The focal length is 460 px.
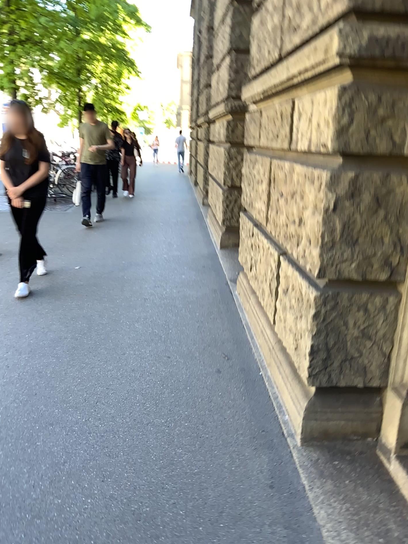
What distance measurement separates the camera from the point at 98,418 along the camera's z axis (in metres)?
2.34

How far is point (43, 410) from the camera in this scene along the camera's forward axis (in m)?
2.41

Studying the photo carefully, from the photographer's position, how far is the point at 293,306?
2.30 meters

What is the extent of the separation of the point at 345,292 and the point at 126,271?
3.15m

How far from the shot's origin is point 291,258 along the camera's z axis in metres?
2.34

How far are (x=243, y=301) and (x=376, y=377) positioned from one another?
1943 millimetres

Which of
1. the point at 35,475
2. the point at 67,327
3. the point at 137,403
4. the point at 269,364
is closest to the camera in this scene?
the point at 35,475

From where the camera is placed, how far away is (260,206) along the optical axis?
10.3ft

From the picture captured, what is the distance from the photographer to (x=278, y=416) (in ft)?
7.82

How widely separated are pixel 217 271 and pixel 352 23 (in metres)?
3.38

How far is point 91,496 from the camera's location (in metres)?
1.84

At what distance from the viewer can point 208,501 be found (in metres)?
1.82

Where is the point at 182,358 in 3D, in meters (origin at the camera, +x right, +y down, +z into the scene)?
(-0.14, 0.56, 3.01)

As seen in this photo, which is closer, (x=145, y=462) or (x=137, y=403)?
(x=145, y=462)

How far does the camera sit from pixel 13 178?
13.4 ft

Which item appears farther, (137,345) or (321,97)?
(137,345)

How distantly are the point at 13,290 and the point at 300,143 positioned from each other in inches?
121

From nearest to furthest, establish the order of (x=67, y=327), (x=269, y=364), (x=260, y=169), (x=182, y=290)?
1. (x=269, y=364)
2. (x=260, y=169)
3. (x=67, y=327)
4. (x=182, y=290)

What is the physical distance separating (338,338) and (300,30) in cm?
146

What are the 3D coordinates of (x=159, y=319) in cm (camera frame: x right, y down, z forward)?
(-35, 37, 362)

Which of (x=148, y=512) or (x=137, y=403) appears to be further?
(x=137, y=403)

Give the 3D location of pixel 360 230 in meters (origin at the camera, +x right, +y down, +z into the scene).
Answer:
(0.64, -0.17, 1.89)

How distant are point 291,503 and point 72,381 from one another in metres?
1.43
